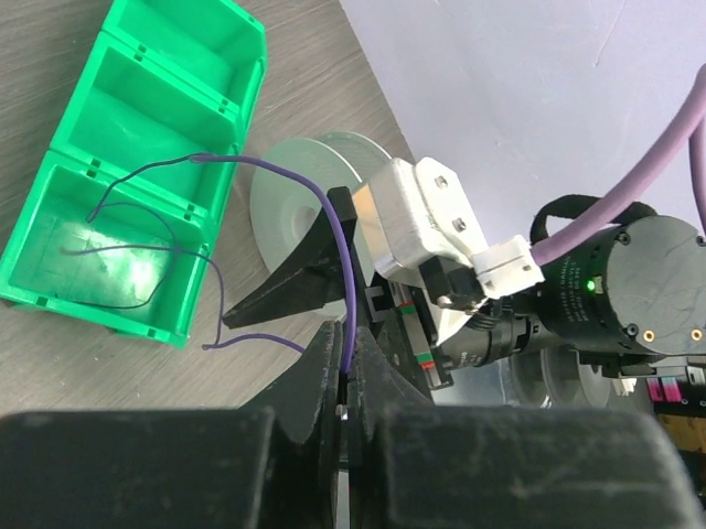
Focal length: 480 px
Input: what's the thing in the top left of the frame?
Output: Green plastic bins
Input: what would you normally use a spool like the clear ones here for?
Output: It's normally used for winding and storing wire, cord or filament.
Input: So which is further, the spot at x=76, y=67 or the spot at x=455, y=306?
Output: spot at x=76, y=67
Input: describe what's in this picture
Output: A purple cord held in a dark gripper trails into green plastic bins on a wood-look surface, with another robot arm and gripper on the right and clear spools behind it.
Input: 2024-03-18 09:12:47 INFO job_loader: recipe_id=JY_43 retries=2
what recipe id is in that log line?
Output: The recipe id is JY_43.
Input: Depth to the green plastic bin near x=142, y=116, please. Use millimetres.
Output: 506
